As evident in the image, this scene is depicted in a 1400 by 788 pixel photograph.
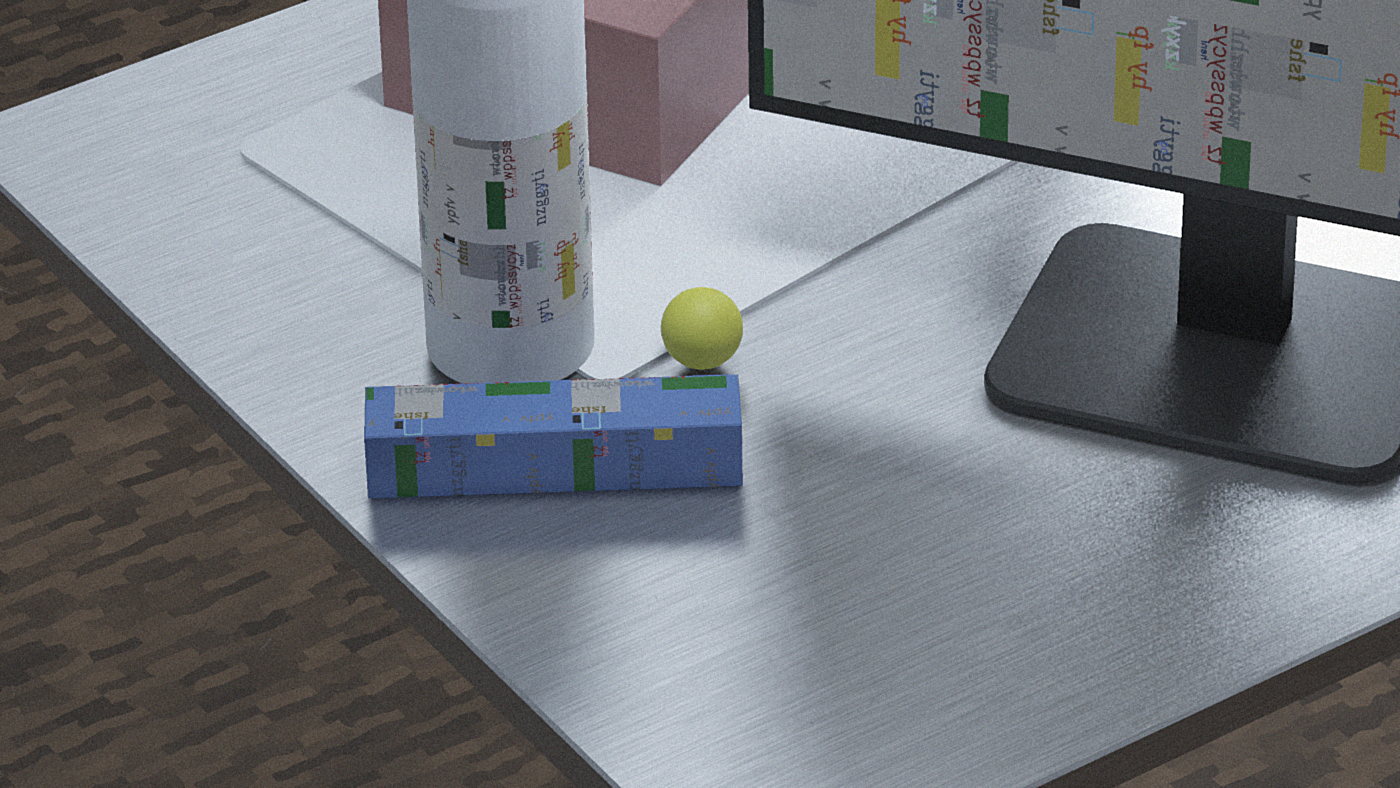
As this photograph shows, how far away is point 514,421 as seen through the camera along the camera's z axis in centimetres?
269.8

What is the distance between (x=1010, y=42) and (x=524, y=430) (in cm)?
31.6

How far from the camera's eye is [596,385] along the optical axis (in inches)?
107.14

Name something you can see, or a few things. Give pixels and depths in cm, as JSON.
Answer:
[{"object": "box", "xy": [553, 436], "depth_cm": 269.3}]

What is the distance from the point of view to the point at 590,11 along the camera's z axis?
9.493ft

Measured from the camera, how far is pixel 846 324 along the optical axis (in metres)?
2.828

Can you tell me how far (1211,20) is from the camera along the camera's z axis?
2678mm

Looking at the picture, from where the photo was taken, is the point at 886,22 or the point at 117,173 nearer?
the point at 886,22

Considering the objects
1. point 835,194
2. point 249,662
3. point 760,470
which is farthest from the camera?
point 249,662

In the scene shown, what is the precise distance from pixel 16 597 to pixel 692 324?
1.218 meters

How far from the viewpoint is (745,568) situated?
2663 mm

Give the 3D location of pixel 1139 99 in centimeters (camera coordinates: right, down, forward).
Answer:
(22.2, -14.9, 272.1)

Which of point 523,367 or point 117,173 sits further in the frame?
point 117,173

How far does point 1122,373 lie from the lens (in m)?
2.772

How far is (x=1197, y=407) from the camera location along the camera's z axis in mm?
2748

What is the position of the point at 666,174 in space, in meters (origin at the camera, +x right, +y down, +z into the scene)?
(-0.018, -0.119, 2.929)

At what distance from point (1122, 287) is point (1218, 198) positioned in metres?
0.112

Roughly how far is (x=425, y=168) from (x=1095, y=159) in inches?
13.46
